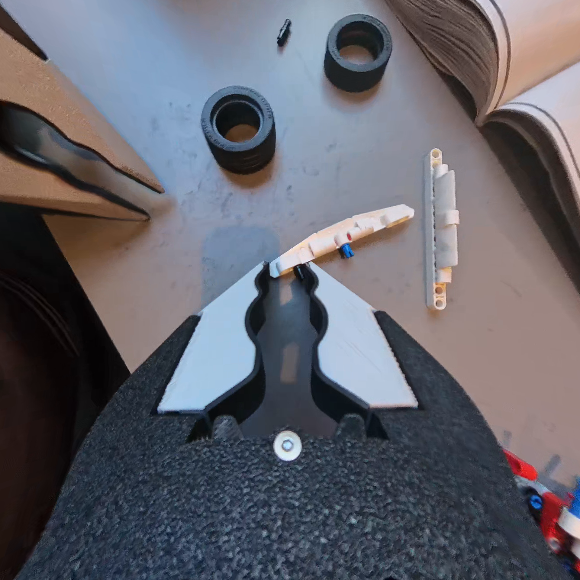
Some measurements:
Query: Not the pixel distance, the real one: how far is the surface at (482,354) from the surface at (78,418)?
a. 44.9 in b. 6.3 in c. 23.3 in d. 12.1 in
Result: d
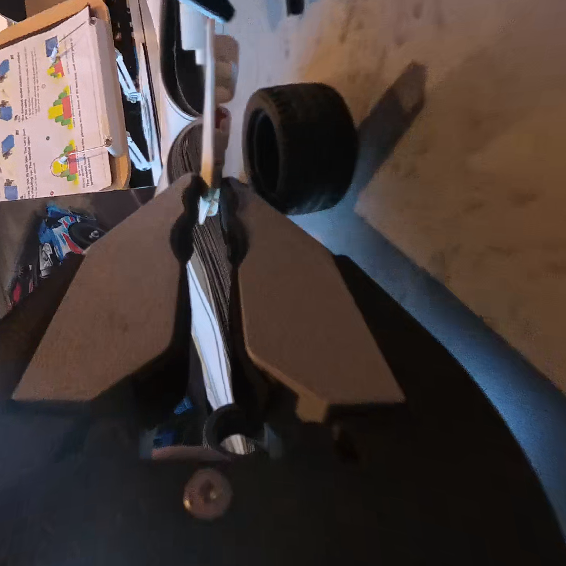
Query: Not the pixel distance, the real one: how far is the surface at (298,94) from the surface at (340,121)? Use inches.
Result: 0.6 in
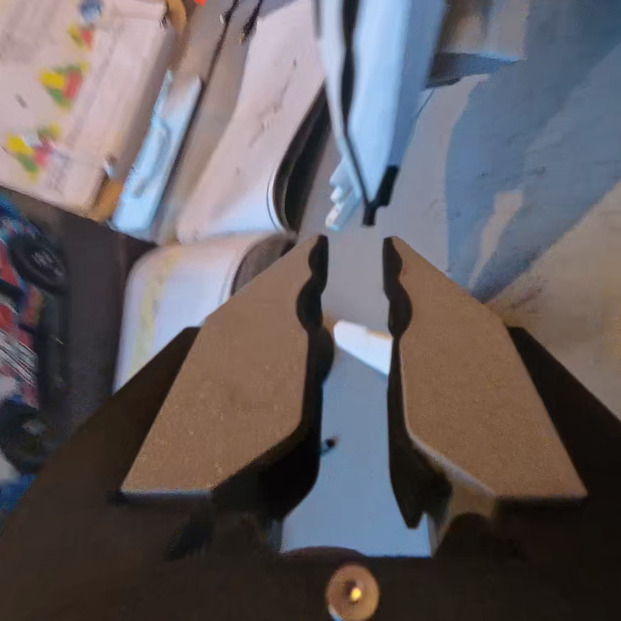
Query: Not the pixel distance, the real one: how far is the surface at (181,397) from the surface at (247,337)? Use inches.
Result: 0.7 in
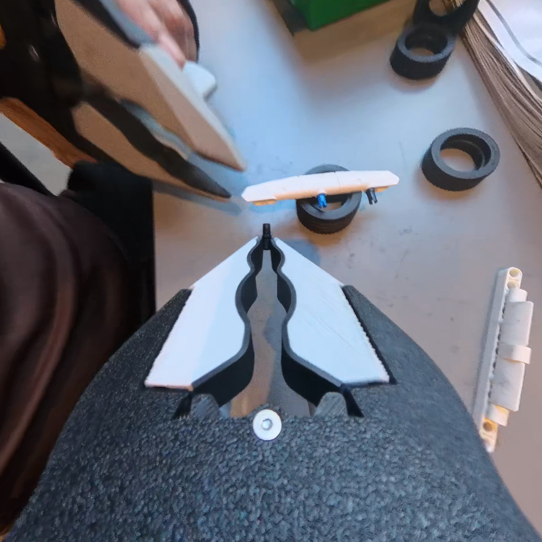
Query: Not the pixel distance, the real one: how far is the surface at (121,311) from the surface at (212,223)?
a. 1.2 in b. 3.5 in c. 5.9 in d. 2.1 in
Result: c
